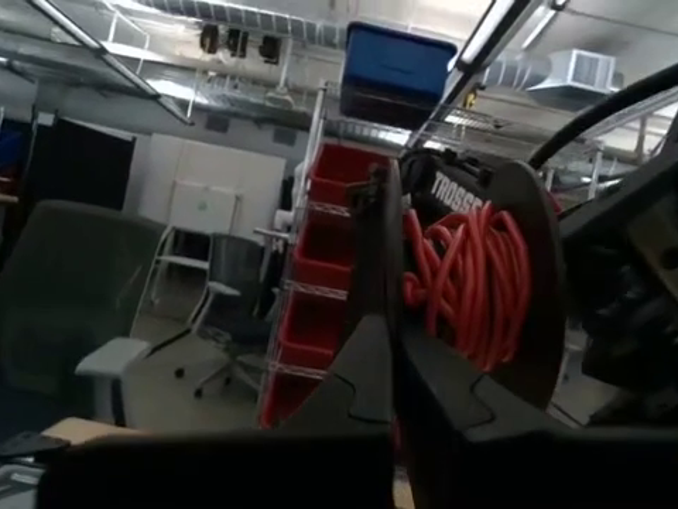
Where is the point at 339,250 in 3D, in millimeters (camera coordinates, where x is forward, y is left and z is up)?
(1845, -5, 14)

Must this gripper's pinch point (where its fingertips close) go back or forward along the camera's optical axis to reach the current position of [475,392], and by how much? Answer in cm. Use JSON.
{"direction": "back", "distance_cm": 4.1}

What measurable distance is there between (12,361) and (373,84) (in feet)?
4.889

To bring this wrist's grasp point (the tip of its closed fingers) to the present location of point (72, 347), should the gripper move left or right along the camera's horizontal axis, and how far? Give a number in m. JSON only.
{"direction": "left", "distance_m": 0.797}

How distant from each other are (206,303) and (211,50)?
2519 millimetres

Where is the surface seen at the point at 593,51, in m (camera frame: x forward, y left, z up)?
(3.389, -1.948, 1.549)

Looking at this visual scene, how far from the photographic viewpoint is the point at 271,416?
1939 millimetres

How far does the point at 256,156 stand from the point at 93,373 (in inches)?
152.52

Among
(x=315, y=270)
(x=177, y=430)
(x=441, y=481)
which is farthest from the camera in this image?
(x=177, y=430)

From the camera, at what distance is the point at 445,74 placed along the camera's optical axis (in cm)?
166.4

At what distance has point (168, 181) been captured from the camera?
4647 mm

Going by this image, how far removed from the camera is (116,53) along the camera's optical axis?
421.0 centimetres

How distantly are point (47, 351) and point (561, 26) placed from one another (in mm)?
3681

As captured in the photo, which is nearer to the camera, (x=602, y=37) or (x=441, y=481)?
(x=441, y=481)

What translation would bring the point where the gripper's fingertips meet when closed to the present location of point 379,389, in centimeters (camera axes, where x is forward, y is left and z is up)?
(-4.0, 0.9, -0.1)

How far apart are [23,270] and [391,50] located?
1419 millimetres

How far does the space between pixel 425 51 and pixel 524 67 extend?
2.121 meters

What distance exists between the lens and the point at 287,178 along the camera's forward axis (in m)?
4.654

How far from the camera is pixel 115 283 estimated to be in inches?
54.22

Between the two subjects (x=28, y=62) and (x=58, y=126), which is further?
(x=28, y=62)

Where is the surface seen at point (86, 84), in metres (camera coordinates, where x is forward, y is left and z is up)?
(4.904, 2.650, 1.792)

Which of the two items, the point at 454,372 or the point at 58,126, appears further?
the point at 58,126

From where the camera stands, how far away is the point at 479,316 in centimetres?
11.2

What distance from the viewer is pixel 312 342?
1881mm

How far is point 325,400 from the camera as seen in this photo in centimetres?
6.6

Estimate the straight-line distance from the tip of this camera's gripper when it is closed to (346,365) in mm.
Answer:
34

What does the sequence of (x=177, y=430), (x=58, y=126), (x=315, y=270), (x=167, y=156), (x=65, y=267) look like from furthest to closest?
(x=167, y=156)
(x=58, y=126)
(x=177, y=430)
(x=315, y=270)
(x=65, y=267)
